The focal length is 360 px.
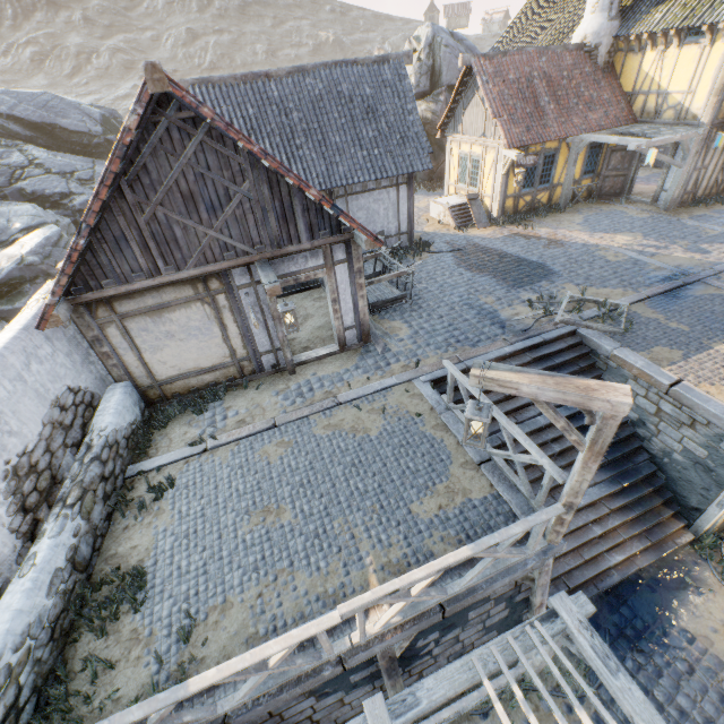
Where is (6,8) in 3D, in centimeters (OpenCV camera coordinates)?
(-5627, -5591, 5725)

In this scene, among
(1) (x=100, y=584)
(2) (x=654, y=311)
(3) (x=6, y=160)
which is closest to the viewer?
(1) (x=100, y=584)

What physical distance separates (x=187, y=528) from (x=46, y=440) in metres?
2.71

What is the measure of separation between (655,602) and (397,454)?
243 inches

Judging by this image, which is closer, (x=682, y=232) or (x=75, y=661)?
(x=75, y=661)

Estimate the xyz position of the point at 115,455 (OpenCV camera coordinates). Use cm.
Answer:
(-467, 177, 688)

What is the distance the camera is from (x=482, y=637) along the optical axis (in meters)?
6.21

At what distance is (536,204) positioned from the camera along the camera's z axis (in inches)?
637

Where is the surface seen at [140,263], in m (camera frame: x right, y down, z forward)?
(-3.94, -1.76, 6.45)

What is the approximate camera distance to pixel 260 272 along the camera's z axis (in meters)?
6.70

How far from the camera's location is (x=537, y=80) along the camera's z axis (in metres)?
14.3

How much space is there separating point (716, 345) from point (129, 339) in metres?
13.0

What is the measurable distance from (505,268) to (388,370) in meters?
6.55

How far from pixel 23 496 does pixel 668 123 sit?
22.3 metres

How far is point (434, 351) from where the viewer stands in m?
9.21

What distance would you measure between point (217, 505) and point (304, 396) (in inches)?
114

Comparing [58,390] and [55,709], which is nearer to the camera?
[55,709]

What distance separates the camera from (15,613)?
14.5 feet

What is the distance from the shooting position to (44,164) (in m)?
17.4

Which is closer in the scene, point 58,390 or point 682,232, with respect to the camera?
point 58,390

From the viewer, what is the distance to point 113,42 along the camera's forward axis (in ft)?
187

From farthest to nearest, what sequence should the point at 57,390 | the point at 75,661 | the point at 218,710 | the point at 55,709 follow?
the point at 57,390 > the point at 75,661 > the point at 55,709 > the point at 218,710

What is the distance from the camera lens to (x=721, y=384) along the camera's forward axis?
746 centimetres
